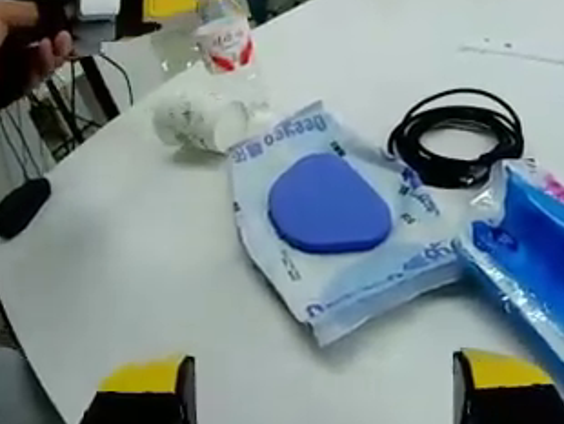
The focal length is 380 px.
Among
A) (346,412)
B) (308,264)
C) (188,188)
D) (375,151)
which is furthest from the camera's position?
(188,188)

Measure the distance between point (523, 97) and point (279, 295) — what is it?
0.997ft

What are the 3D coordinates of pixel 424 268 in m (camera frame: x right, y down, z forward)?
(0.077, 0.031, 0.199)

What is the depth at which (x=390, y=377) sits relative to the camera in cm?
17.4

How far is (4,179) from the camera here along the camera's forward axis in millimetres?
1453

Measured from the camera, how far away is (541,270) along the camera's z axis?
17.0 cm

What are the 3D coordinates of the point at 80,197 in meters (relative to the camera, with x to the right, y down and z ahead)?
(-0.235, -0.015, 0.405)

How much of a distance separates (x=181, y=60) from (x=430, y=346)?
12.467 ft

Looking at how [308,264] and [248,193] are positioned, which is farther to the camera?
[248,193]

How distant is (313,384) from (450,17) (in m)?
0.608

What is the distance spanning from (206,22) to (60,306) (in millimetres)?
296

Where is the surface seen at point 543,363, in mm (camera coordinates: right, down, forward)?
(126, 77, 148)

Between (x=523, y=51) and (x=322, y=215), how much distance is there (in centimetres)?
36.7

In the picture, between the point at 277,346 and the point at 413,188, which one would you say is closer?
the point at 277,346

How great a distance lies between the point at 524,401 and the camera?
0.232 ft

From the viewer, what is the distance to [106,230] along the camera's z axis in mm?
340

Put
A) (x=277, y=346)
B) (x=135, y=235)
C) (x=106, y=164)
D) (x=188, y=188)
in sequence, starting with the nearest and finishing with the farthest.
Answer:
(x=277, y=346), (x=135, y=235), (x=188, y=188), (x=106, y=164)

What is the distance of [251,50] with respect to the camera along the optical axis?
14.67 inches

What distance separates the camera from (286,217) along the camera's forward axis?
26.7 centimetres

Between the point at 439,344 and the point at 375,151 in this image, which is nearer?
the point at 439,344

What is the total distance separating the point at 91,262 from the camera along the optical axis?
31.0 cm

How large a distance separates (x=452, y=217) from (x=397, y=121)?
136mm

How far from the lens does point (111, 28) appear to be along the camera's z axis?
25.9 cm
